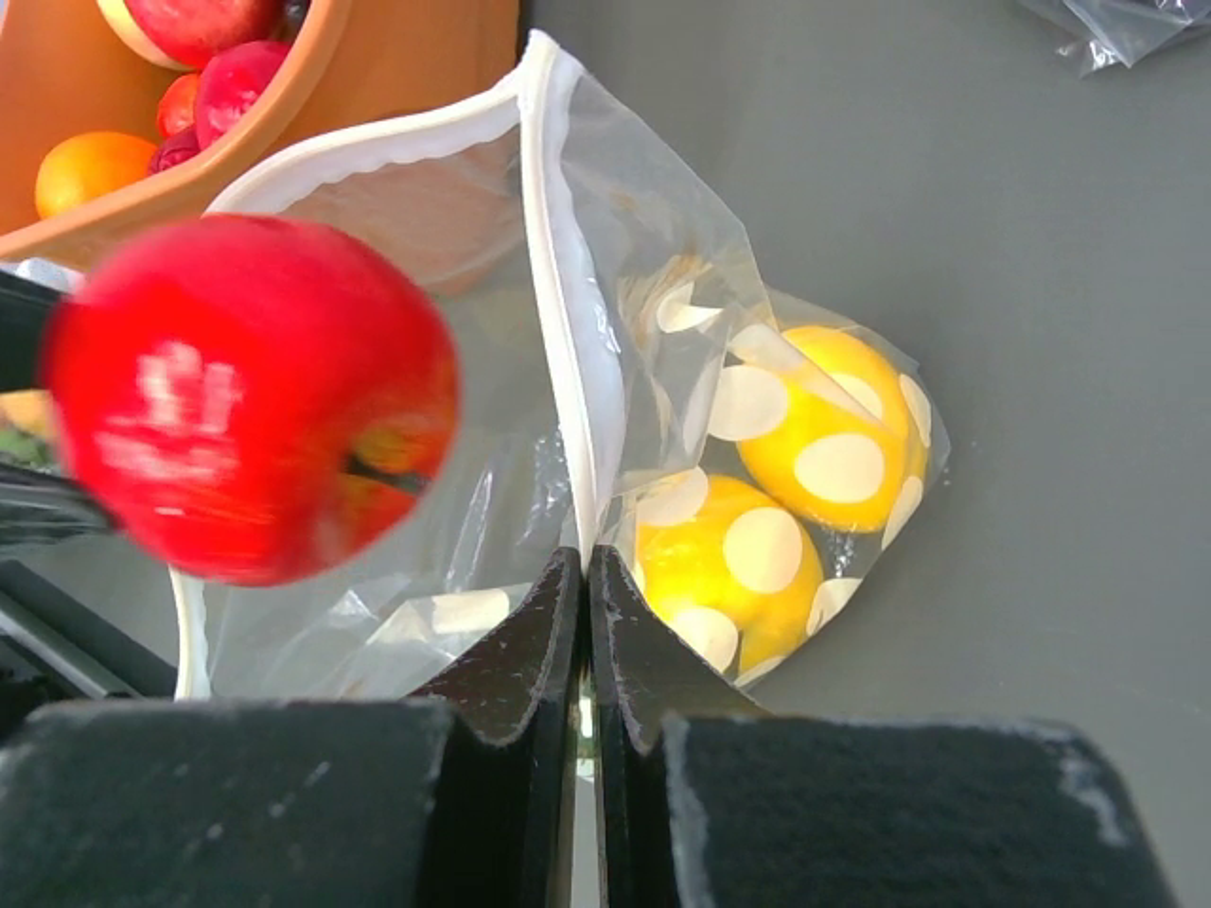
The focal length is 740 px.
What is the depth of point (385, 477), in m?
0.149
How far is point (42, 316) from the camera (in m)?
0.154
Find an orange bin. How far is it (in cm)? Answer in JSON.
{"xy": [368, 61], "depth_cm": 30.9}
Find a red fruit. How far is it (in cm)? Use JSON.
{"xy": [237, 354], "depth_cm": 12.3}
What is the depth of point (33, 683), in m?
0.516
